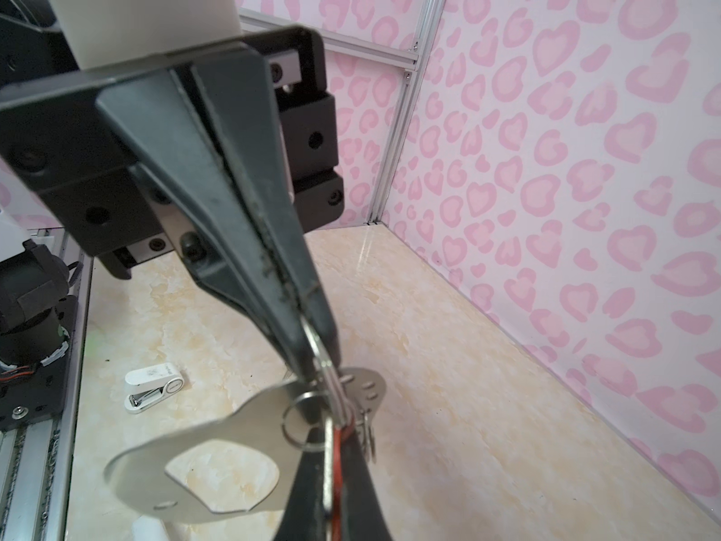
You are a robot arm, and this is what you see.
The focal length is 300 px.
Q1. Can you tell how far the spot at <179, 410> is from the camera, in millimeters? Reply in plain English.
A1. Seen from the camera, the spot at <179, 410> lies at a depth of 359 mm.

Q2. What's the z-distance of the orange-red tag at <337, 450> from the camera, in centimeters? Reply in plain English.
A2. Seen from the camera, the orange-red tag at <337, 450> lies at a depth of 7.6 cm.

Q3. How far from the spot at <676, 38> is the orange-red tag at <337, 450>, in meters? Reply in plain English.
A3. The distance from the orange-red tag at <337, 450> to the spot at <676, 38> is 0.667 m.

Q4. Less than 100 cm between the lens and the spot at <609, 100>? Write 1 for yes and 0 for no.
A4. 1

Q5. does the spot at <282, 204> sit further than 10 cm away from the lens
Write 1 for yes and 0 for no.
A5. 0

